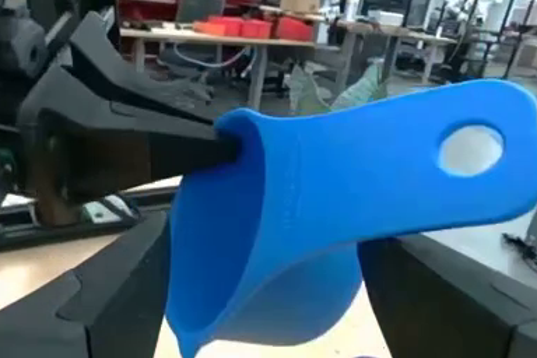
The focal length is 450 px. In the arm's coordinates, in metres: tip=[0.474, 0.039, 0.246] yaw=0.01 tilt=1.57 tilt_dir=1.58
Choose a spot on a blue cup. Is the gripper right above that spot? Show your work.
Blue cup: pixel (336, 181)
Where the gripper would land: (261, 230)
Gap right in the picture: about 0.014 m
Gap up in the picture: about -0.003 m
Picture right, in the arm's axes = (cos(yaw), sin(yaw)) = (cos(0.01), sin(0.01)) = (1.000, 0.010)
Picture up, in the arm's axes = (-sin(yaw), cos(yaw)) = (-0.010, 1.000)
Move = gap right * picture right + gap up * picture up = 0.014 * (1.000, 0.010) + (-0.003) * (-0.010, 1.000) = (0.014, -0.003) m
New position = tip + move = (0.474, 0.039) + (0.014, -0.003) = (0.488, 0.036) m
Length of the move = sqrt(0.014^2 + (-0.003)^2) = 0.014 m
Lined up (within 0.02 m)? 0.014 < 0.02, so yes
